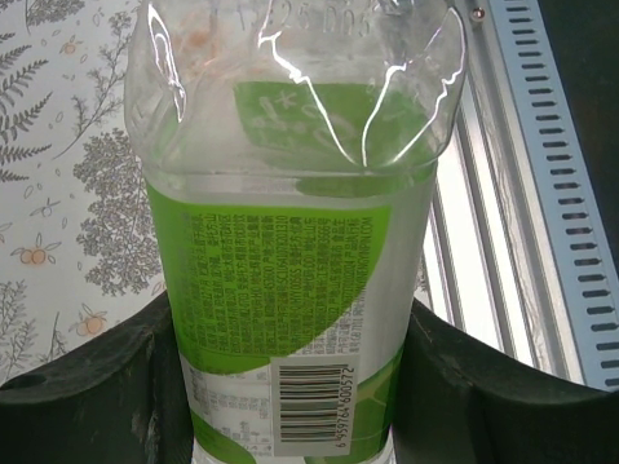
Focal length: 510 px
Operator: How much distance separates the camera from the green label at (x=290, y=237)?
A) 3.2 inches B) 1.7 inches
Robot: A
Operator: For the spot at pixel (x=423, y=135) and the spot at pixel (x=48, y=151), whose distance to the camera is larger?
A) the spot at pixel (x=48, y=151) B) the spot at pixel (x=423, y=135)
Robot: A
Operator: Between the spot at pixel (x=570, y=306) and the spot at pixel (x=548, y=398), which is at greater depth?
A) the spot at pixel (x=548, y=398) B) the spot at pixel (x=570, y=306)
Robot: B
Operator: Work out how far the spot at pixel (x=189, y=13) is from the camera's viewpoint.
A) 2.1 inches B) 1.0 inches C) 3.2 inches D) 1.4 inches
Robot: C
Operator: Find the real distance, not the image one, between the spot at pixel (x=189, y=13) and the green label at (x=290, y=237).
A) 3.4 inches B) 7.3 inches C) 1.6 inches
Robot: C
Operator: depth of the spot at pixel (x=133, y=344)
A) 5.7 inches B) 3.7 inches
Robot: B
Operator: Is the separation between the spot at pixel (x=146, y=149) and the camera under 2 inches?
A) No B) Yes
Robot: A
